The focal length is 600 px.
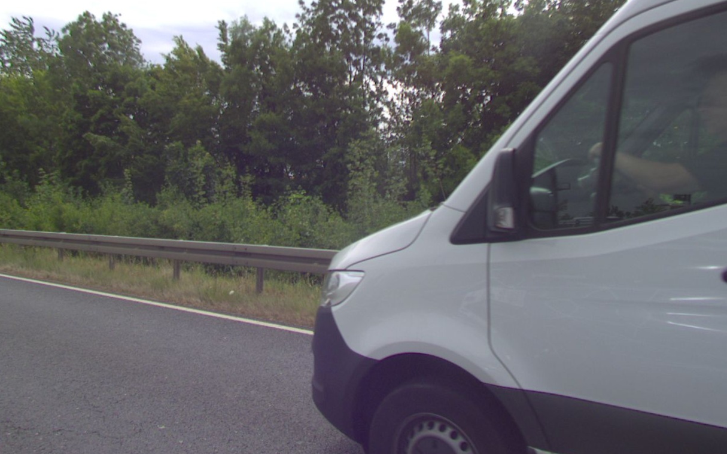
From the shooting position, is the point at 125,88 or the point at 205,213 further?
the point at 125,88

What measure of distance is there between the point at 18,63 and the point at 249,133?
779 inches

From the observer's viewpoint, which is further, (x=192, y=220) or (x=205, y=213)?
(x=205, y=213)

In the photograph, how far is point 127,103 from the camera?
82.3 ft

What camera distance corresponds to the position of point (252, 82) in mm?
21825

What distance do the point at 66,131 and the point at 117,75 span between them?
3447mm

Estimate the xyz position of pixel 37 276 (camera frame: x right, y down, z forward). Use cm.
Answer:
(-610, 91, 1055)

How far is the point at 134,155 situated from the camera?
23977 millimetres

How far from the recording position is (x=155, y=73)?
27.6 meters

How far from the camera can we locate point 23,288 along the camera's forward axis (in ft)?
30.8

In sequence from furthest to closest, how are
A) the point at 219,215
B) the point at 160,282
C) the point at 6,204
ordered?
the point at 6,204 > the point at 219,215 > the point at 160,282

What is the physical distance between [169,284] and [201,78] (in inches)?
731

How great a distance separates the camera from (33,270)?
36.5 feet

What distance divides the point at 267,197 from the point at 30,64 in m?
19.0

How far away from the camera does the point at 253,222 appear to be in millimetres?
13737

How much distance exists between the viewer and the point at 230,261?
332 inches

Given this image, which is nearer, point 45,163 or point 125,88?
point 125,88

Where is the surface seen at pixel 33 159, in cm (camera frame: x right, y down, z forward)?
(-1683, -329, 2835)

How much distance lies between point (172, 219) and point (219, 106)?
10934 millimetres

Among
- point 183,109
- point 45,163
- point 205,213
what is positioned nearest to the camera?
point 205,213

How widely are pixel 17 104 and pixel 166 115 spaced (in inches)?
467

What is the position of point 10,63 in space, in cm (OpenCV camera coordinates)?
(-2221, -993, 3457)

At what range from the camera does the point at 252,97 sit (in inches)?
855
